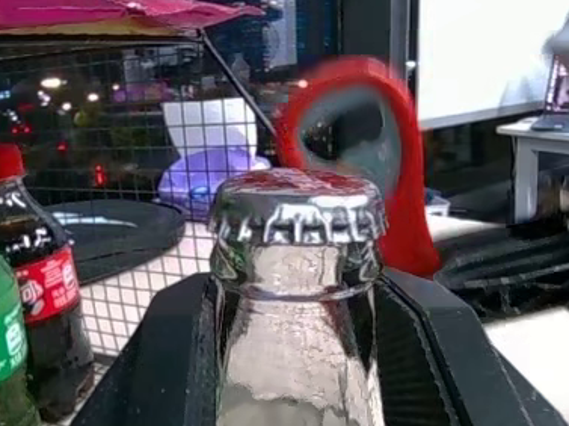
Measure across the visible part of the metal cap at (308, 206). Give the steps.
Real span: about 2.8 cm
Endpoints: (213, 206), (382, 206)
Span in the image = 382 - 213 = 169 px
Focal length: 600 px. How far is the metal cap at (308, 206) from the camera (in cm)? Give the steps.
Distance from the camera = focal length * real span / span in the image = 600 * 2.8 / 169 = 9.9 cm
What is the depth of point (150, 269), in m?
0.579
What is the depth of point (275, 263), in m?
0.094
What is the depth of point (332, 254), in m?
0.092
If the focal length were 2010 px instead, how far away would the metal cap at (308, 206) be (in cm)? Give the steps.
Distance from the camera = focal length * real span / span in the image = 2010 * 2.8 / 169 = 33.3 cm
